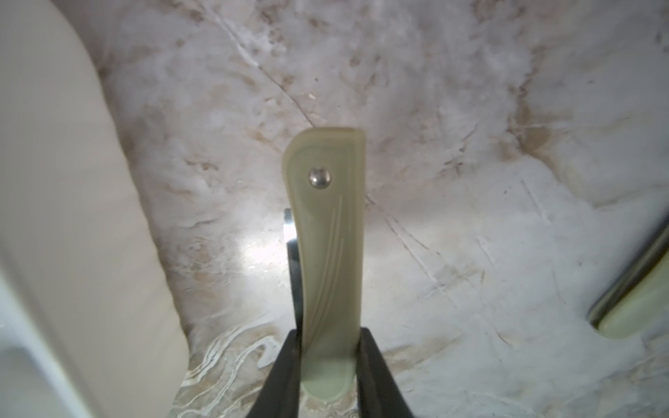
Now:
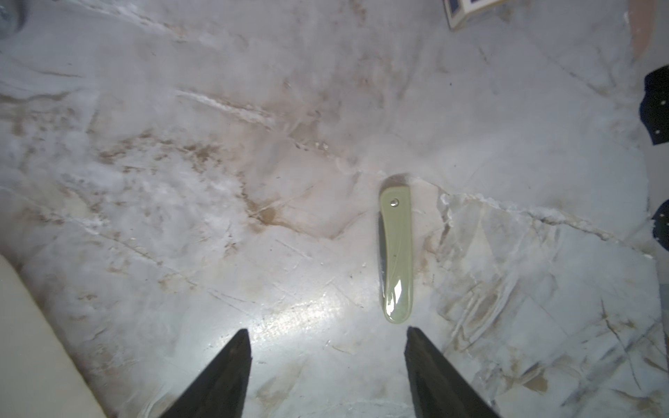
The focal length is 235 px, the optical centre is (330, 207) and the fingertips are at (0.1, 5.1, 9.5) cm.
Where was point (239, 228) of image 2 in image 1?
[483, 143]
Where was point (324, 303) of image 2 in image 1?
[525, 284]
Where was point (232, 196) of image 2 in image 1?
[503, 87]
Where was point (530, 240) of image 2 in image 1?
out of view
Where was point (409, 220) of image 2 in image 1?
out of view
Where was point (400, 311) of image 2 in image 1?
[628, 327]
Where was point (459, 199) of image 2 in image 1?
out of view
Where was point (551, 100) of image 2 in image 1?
out of view
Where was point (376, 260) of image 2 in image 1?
[625, 258]
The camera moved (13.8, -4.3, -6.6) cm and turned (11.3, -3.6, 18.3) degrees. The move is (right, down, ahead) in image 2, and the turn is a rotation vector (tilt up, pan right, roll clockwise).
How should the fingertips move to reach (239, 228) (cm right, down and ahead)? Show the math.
In image 1: (483, 143)
Lens distortion: small
Without the rotation = (483, 143) rotated by (-11.3, 3.6, -18.3) degrees = (475, 143)
Shift in x = 475 - 239 = 236 px
Pixels from centre = 475 - 330 = 145 px
Depth = (focal length · move right - pixels from centre · move ahead) / shift = (235 · 13.8 - 145 · (-6.6)) / 236 = (3243 - (-957)) / 236 = 4200 / 236 = 17.8 cm
Right of the camera ≈ -6.8 cm
Down from the camera ≈ 1.4 cm
Offset = (right, down, depth) - fingertips = (-6.8, 1.4, 17.8) - (0.1, 5.1, 9.5) = (-6.9, -3.7, 8.3) cm
Between the fingers? no
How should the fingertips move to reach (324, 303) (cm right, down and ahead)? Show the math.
In image 1: (525, 284)
Lens distortion: small
Without the rotation = (525, 284) rotated by (-11.3, 3.6, -18.3) degrees = (589, 266)
Shift in x = 589 - 324 = 265 px
Pixels from centre = 589 - 330 = 259 px
Depth = (focal length · move right - pixels from centre · move ahead) / shift = (235 · 13.8 - 259 · (-6.6)) / 265 = (3243 - (-1709.4)) / 265 = 4952.4 / 265 = 18.7 cm
Right of the camera ≈ -0.4 cm
Down from the camera ≈ 7.1 cm
Offset = (right, down, depth) - fingertips = (-0.4, 7.1, 18.7) - (0.1, 5.1, 9.5) = (-0.5, 2.0, 9.2) cm
Between the fingers? no
